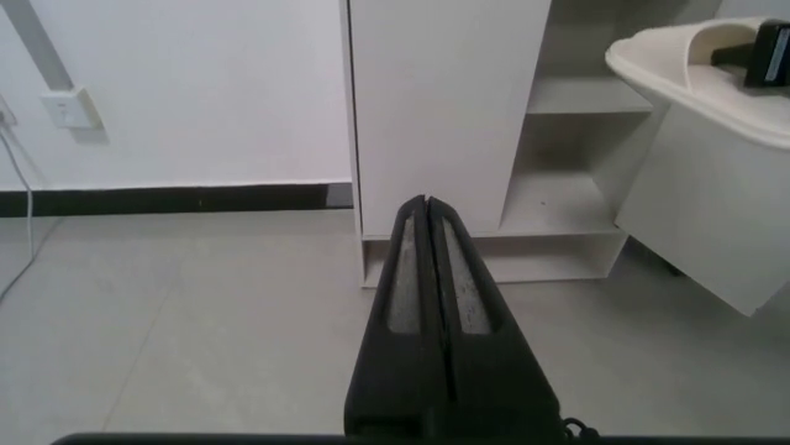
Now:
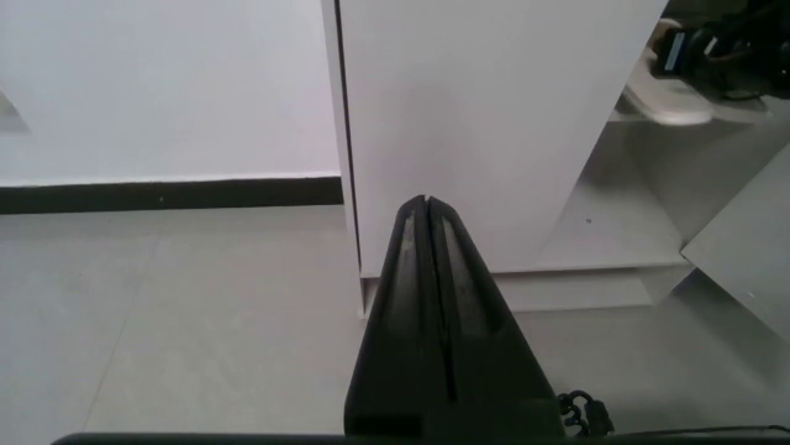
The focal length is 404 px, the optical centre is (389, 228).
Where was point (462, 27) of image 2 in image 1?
[427, 42]
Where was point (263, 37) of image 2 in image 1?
[293, 70]
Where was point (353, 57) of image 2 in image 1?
[362, 60]
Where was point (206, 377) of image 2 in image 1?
[238, 329]
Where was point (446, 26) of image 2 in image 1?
[418, 41]
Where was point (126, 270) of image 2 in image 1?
[172, 254]
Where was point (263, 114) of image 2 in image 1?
[289, 129]
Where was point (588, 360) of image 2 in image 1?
[550, 315]
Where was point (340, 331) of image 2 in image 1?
[347, 296]
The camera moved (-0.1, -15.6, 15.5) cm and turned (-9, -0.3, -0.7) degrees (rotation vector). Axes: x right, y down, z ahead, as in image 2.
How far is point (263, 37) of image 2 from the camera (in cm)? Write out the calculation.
In image 1: (293, 70)
Lens distortion: small
With the camera's turn undone = (293, 70) rotated by (9, 0.3, 0.7) degrees = (290, -10)
Parallax in y = -10 - 37 = -47 px
Pixels from centre = -10 - 228 = -238 px
Depth = (focal length * move down - pixels from centre * move ahead) / parallax = (404 * (-15.6) - (-238) * 15.5) / (-47) = (-6302.4 - (-3689)) / (-47) = -2613.4 / (-47) = 55.6 cm
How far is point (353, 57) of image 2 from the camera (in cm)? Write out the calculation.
In image 1: (362, 60)
Lens distortion: small
With the camera's turn undone = (362, 60) rotated by (9, 0.3, 0.7) degrees = (365, -21)
Parallax in y = -21 - 57 = -78 px
Pixels from centre = -21 - 228 = -249 px
Depth = (focal length * move down - pixels from centre * move ahead) / parallax = (404 * (-15.6) - (-249) * 15.5) / (-78) = (-6302.4 - (-3859.5)) / (-78) = -2442.9 / (-78) = 31.3 cm
